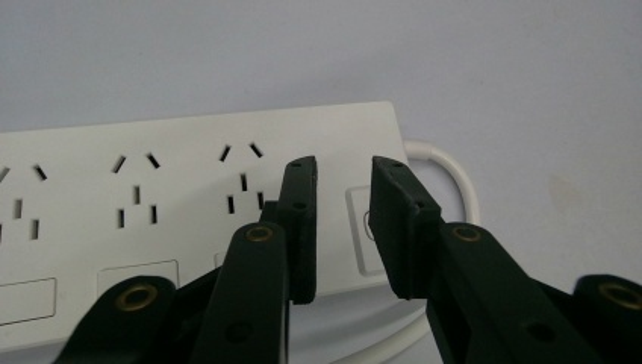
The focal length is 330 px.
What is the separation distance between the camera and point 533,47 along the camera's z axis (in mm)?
220

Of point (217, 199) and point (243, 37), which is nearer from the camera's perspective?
point (217, 199)

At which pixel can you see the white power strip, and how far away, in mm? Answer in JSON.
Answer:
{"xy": [174, 220], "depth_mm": 136}

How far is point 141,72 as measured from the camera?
17.9 centimetres

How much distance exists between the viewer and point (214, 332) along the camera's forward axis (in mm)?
50

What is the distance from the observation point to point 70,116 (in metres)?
0.168

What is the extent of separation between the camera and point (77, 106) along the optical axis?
0.169 m

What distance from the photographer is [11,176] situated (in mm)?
133

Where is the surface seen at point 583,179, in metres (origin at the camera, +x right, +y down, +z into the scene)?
(0.158, -0.002, 0.197)

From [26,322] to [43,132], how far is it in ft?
0.248

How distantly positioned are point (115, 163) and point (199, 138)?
3.6 cm

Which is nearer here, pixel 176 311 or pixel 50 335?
pixel 176 311

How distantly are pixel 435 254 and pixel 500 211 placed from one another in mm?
127

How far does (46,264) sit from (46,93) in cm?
9.7

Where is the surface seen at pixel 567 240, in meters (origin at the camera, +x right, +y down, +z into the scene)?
(0.139, 0.033, 0.184)

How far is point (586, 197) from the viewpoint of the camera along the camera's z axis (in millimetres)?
193

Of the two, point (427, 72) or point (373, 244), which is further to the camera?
point (427, 72)

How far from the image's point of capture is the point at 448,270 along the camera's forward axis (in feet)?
0.231
